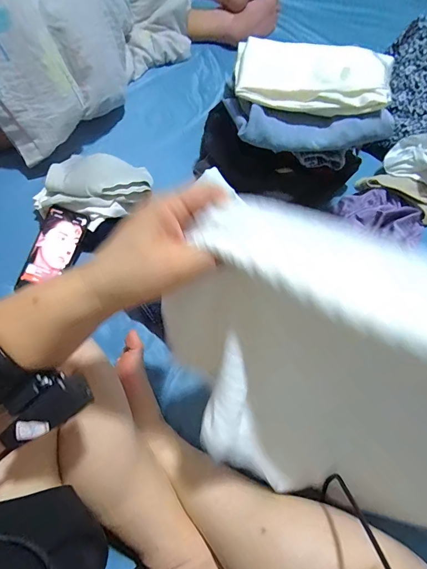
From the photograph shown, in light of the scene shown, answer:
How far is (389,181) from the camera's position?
70.4 centimetres

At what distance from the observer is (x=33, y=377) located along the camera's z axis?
26.4 cm

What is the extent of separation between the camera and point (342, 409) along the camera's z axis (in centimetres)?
45.9

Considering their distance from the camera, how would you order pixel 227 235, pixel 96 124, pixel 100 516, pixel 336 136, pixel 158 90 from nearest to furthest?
pixel 227 235 → pixel 100 516 → pixel 336 136 → pixel 96 124 → pixel 158 90

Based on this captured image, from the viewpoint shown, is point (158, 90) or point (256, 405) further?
point (158, 90)

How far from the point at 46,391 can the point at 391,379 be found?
40.5 centimetres

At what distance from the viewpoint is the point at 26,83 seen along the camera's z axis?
616 mm

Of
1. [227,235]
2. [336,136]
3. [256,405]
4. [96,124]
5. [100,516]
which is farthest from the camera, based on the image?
[96,124]

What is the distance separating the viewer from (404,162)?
0.69m

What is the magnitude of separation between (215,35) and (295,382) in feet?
3.17

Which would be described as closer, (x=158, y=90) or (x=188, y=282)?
(x=188, y=282)

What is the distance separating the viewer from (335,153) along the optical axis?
0.59m

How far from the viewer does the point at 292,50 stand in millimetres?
551

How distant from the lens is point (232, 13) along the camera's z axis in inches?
36.83

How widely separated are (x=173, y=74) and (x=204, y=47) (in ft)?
0.46

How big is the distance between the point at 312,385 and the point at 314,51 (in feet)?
1.68

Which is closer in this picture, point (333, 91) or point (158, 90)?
point (333, 91)

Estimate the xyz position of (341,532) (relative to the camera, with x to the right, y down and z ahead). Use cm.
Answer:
(14.0, 27.1, 37.7)

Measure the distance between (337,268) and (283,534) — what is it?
0.981 feet

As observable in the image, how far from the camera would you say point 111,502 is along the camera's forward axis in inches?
14.96

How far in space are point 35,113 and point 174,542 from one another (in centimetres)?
72.5

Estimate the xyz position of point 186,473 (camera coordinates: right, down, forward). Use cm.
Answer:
(-3.5, 24.5, 44.5)

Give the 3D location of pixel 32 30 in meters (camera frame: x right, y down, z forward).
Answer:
(-0.307, -0.432, 0.586)
